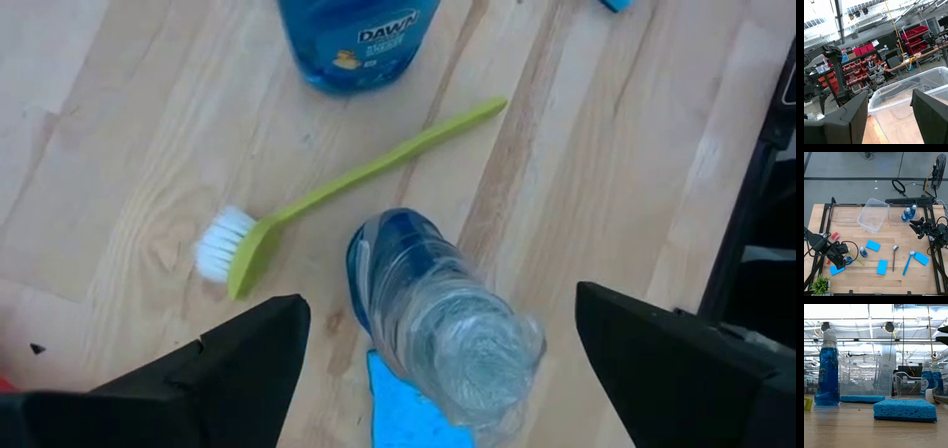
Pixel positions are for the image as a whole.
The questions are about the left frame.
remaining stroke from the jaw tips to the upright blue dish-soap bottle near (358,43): 0.101 metres.
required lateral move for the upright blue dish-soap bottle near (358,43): Left.
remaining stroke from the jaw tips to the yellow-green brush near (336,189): 0.124 metres.
